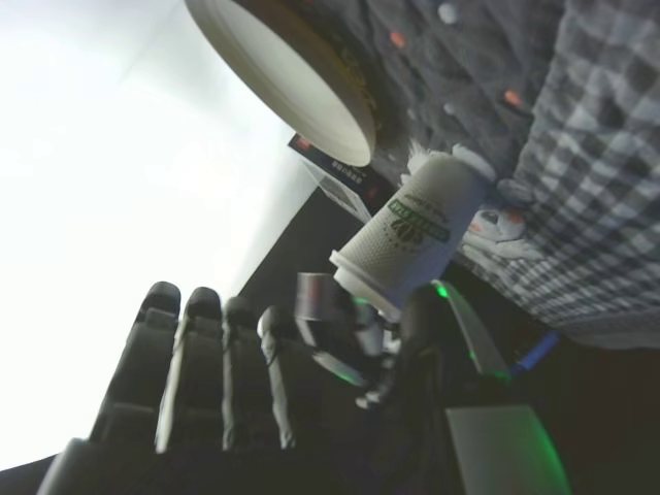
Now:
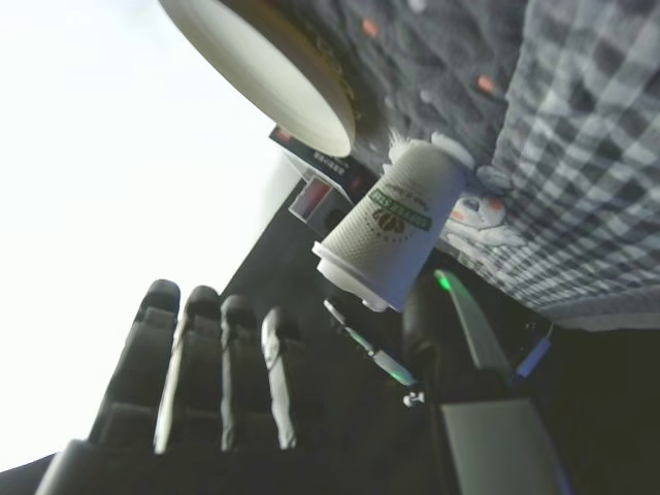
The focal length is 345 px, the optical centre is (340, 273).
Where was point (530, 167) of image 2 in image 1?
[553, 182]
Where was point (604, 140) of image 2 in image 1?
[632, 157]
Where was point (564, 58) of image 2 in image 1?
[595, 74]
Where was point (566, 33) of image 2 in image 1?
[599, 49]
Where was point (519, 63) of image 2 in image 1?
[548, 78]
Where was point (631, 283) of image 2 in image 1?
[653, 301]
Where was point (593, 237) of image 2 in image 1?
[615, 254]
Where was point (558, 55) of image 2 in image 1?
[589, 71]
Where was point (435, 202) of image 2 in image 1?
[454, 214]
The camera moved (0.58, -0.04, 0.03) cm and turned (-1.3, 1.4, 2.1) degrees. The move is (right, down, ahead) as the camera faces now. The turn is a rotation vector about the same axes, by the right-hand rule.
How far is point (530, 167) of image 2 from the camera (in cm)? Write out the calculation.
In image 1: (553, 182)
Lens distortion: small
Corrected for the turn = (553, 182) rotated by (1.3, -1.4, -2.1) degrees = (539, 167)
Shift in x = 539 − 530 = 9 px, too small to triangulate
Depth by eye ≈ 19.0 cm
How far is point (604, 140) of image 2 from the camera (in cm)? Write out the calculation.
In image 1: (632, 157)
Lens distortion: too large to triangulate
Depth by eye ≈ 14.1 cm
